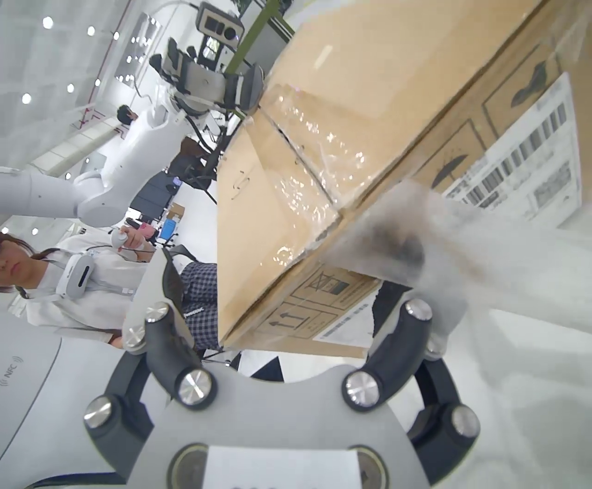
- I want to know how far the spot at pixel column 209, row 28 is from the camera.
- 30.1 centimeters
- Could you estimate how far the spot at pixel column 133, row 192 is from the camera?
- 48.2 centimeters
- which one is more distant the spot at pixel column 272, row 44 or the spot at pixel column 383, row 377
- the spot at pixel column 272, row 44
- Which of the spot at pixel column 178, row 450 and the spot at pixel column 410, row 412 is at the front, depth-wise?
- the spot at pixel column 178, row 450
- How far is the spot at pixel column 133, row 192 located from the spot at pixel column 209, row 28?
- 35.6 centimeters
- distance from camera to the spot at pixel column 500, row 437?
- 12.5 centimeters
